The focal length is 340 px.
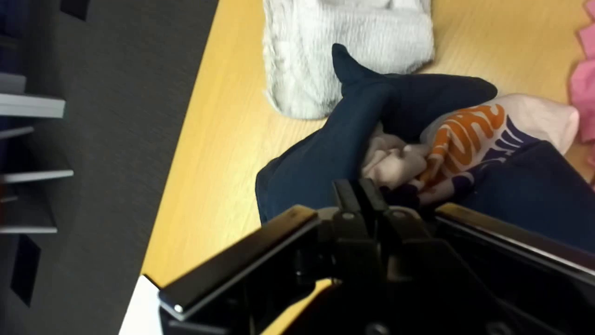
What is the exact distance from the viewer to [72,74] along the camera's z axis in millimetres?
1871

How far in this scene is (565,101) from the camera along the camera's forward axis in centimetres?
34.2

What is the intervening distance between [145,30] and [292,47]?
1482 mm

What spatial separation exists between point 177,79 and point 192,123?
1125 millimetres

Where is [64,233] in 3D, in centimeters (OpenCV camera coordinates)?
(-134.5, 37.5, 196.5)

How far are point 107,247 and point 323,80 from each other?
180.8 centimetres

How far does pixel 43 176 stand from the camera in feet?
5.963

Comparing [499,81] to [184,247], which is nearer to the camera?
[499,81]

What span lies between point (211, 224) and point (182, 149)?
5.09 inches

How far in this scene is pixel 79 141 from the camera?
6.149 ft

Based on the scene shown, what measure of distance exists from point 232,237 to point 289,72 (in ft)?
0.838

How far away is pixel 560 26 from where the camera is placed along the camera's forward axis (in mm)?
341

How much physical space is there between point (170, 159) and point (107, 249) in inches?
25.61

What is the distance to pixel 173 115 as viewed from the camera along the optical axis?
156.6cm

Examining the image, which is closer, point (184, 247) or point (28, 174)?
point (184, 247)

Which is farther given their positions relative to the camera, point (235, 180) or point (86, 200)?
point (86, 200)

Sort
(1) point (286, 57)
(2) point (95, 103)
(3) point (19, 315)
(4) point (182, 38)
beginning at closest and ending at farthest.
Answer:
(1) point (286, 57)
(4) point (182, 38)
(2) point (95, 103)
(3) point (19, 315)

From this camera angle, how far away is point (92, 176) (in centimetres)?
183.5

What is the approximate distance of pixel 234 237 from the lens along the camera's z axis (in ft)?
1.674

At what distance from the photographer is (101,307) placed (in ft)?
5.983

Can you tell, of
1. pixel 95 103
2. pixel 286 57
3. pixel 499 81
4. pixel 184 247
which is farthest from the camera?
pixel 95 103

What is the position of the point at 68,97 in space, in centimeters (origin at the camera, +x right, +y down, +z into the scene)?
(-128.3, -39.6, 190.0)

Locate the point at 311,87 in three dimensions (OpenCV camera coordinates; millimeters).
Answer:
(16, -99, 419)
